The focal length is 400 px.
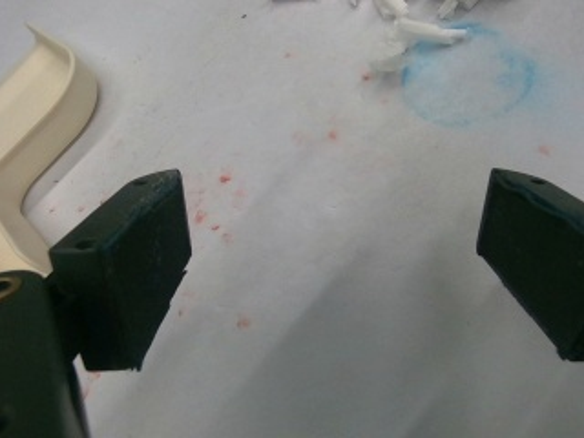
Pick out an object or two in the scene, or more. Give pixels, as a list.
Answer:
- faint blue chalk ring (471, 77)

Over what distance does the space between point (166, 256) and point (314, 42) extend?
125 millimetres

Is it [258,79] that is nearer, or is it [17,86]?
[258,79]

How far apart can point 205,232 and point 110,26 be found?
0.559 ft

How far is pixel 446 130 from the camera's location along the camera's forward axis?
0.438ft

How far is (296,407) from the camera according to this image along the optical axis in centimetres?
11.2

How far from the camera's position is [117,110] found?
0.20 metres

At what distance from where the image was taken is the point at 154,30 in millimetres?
224

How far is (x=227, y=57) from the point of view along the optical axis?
0.629ft

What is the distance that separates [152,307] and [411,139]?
0.326ft

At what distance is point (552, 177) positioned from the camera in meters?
0.11

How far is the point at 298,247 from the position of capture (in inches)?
5.28

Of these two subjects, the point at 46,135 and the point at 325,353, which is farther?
the point at 46,135

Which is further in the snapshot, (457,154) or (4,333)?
(457,154)

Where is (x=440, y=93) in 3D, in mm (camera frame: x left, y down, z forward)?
(-54, -45, 141)

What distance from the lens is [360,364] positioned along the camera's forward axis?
111 millimetres

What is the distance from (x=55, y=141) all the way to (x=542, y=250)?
20.6cm

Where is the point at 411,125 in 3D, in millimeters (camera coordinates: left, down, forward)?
(-43, -34, 139)
